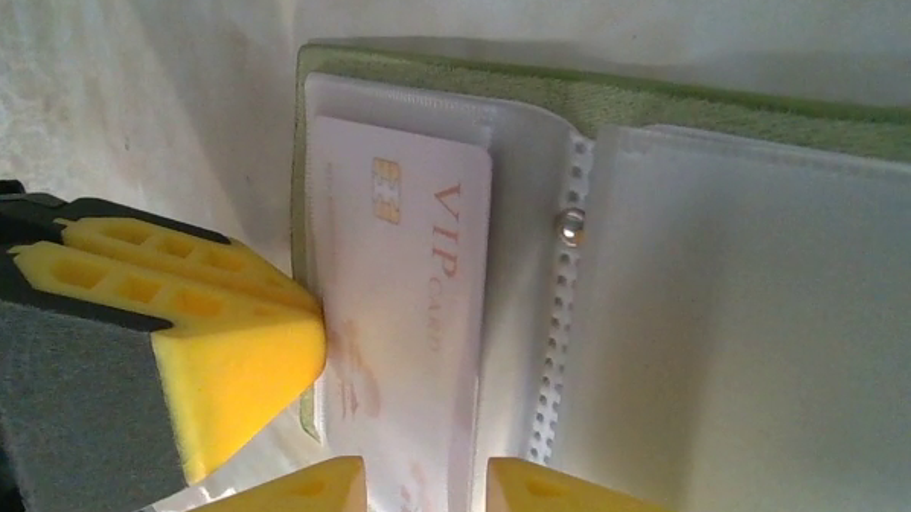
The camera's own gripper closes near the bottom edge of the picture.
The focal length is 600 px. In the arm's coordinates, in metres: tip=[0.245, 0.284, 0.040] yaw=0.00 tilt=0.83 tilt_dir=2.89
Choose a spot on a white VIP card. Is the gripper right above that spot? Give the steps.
White VIP card: at (409, 285)
Spot straight below the gripper: (500, 443)
Offset right in the picture: about -0.020 m
Offset up in the picture: about 0.026 m
Picture right, in the arm's axes = (cos(yaw), sin(yaw)) = (cos(0.00), sin(0.00)) = (1.000, 0.000)
Picture up, in the arm's axes = (-sin(yaw), cos(yaw)) = (0.000, 1.000)
Move = offset right * picture right + offset up * picture up = -0.020 * (1.000, 0.000) + 0.026 * (0.000, 1.000) = (-0.020, 0.026) m
New position = tip + move = (0.245, 0.284) + (-0.020, 0.026) = (0.225, 0.310) m
Distance to move = sqrt((-0.020)^2 + 0.026^2) = 0.033 m
Lined up (within 0.02 m)? 0.033 >= 0.02, so no
